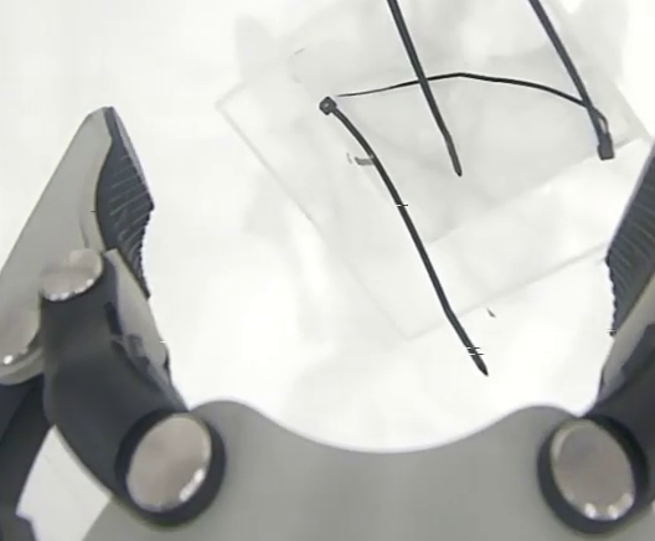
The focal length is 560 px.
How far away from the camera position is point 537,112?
0.167m

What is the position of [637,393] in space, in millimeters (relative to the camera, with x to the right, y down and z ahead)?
(37, 14, 71)

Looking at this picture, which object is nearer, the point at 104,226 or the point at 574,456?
the point at 574,456

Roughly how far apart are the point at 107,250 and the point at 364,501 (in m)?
0.055

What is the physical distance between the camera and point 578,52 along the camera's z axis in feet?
0.498

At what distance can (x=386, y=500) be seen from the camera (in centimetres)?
6.7

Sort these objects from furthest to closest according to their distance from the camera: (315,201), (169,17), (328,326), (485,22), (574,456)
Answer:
(328,326) > (315,201) > (169,17) > (485,22) > (574,456)

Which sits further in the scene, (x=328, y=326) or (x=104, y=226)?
(x=328, y=326)

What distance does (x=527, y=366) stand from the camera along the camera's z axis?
22.6 cm

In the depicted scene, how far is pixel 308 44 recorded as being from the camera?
176 millimetres

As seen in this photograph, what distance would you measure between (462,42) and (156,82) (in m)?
0.114

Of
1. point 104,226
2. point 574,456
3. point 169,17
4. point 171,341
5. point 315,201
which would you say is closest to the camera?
point 574,456

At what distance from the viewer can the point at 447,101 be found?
0.570ft

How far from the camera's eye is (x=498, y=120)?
0.173 metres

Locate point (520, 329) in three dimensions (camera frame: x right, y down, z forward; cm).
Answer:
(7.2, 1.9, 21.8)

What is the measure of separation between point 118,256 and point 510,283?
0.150 m

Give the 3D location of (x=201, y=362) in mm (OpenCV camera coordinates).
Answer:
(-53, 34, 277)

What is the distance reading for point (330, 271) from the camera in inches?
9.01

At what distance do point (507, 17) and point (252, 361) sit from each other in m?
0.181

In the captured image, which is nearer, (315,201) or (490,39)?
(490,39)

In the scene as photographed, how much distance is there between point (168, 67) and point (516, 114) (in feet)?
0.412

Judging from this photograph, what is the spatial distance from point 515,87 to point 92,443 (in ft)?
0.470

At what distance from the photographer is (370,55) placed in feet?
0.565
